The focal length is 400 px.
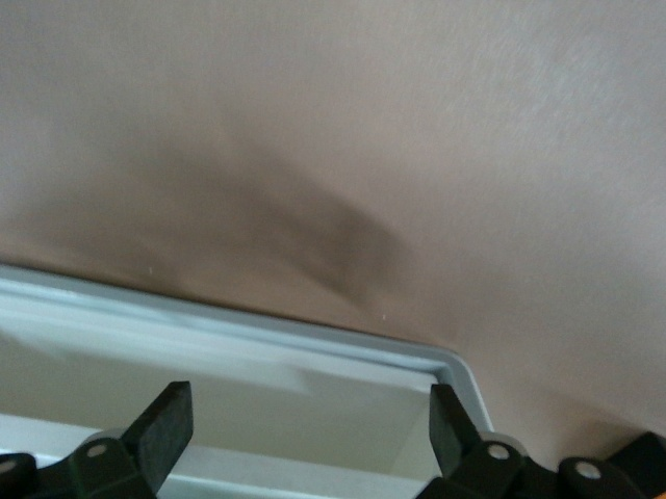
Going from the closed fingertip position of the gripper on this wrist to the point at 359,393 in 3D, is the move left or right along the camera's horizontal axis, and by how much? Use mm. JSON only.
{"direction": "right", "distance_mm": 23}

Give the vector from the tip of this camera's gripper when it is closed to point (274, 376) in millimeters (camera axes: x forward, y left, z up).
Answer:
(47, 22, -2)

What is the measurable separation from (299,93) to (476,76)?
0.069 metres

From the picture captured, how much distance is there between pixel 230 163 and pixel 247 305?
78 millimetres

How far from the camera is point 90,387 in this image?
0.216 metres

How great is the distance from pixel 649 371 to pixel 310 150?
8.78 inches

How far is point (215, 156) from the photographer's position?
0.176 meters

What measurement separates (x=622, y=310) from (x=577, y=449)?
115mm

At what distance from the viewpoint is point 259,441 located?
0.766ft

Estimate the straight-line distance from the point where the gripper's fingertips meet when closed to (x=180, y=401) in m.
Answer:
0.052

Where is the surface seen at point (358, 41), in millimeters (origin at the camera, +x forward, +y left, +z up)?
(150, -8, 80)

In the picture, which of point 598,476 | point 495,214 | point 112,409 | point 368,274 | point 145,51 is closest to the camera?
point 598,476

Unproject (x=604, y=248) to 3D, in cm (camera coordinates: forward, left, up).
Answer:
(18.8, -12.6, 0.2)

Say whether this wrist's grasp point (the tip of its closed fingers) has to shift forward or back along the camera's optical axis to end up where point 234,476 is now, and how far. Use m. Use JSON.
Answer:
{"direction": "back", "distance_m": 0.022}

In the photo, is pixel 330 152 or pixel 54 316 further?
pixel 54 316

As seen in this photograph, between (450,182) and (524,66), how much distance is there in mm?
52

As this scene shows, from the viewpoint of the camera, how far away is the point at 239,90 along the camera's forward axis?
16.2 cm

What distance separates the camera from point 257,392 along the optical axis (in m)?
0.216

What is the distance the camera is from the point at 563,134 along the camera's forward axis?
0.163 m

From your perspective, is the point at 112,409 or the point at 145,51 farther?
the point at 112,409

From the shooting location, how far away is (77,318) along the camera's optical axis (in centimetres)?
19.8

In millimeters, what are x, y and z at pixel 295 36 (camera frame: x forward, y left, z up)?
(151, 16, 82)

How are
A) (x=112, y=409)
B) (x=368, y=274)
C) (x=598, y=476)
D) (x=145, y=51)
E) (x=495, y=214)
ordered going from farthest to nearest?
(x=112, y=409), (x=368, y=274), (x=495, y=214), (x=145, y=51), (x=598, y=476)

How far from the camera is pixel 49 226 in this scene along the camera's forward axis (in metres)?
0.199

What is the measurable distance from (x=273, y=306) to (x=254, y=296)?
0.011 meters

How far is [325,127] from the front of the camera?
167 millimetres

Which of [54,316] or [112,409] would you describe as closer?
[54,316]
